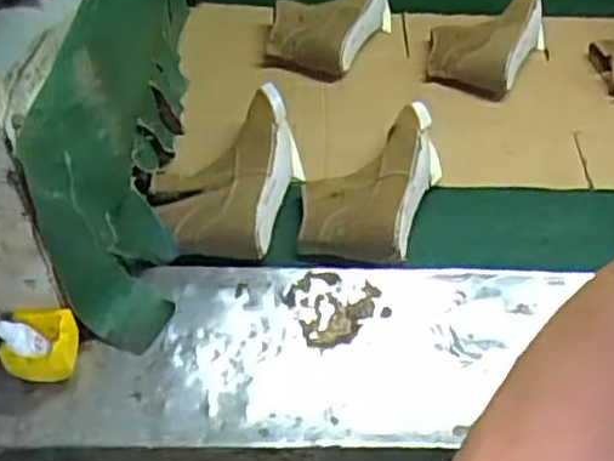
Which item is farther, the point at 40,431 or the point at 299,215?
the point at 299,215

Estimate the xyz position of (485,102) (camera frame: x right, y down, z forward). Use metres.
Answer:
(0.283, -0.203, 1.237)

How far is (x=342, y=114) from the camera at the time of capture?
1243mm

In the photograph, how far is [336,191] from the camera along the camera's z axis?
41.25 inches

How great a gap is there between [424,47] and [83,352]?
0.728 metres

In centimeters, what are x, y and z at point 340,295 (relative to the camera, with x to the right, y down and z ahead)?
(3.9, 7.5, 93.1)

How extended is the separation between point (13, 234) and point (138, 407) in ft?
0.709

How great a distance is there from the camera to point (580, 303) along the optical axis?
400 mm

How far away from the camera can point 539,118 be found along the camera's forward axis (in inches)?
47.48

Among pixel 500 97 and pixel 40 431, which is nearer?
pixel 40 431

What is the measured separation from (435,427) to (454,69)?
630 millimetres

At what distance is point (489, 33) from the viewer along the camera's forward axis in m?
1.250

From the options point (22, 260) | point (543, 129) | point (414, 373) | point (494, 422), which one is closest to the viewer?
point (494, 422)

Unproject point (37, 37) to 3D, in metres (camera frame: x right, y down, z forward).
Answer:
(-0.234, -0.169, 0.708)

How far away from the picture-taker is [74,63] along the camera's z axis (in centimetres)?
83.2

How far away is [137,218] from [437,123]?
0.464 meters

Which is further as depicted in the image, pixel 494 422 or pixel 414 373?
pixel 414 373

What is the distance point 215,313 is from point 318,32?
0.547m

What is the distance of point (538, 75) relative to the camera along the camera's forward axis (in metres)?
1.272

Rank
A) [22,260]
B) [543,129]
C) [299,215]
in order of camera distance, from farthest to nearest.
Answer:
[543,129] > [299,215] > [22,260]

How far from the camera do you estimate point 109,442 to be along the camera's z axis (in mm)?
818

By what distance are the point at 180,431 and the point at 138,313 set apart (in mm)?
149

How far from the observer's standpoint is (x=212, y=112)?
1.240m
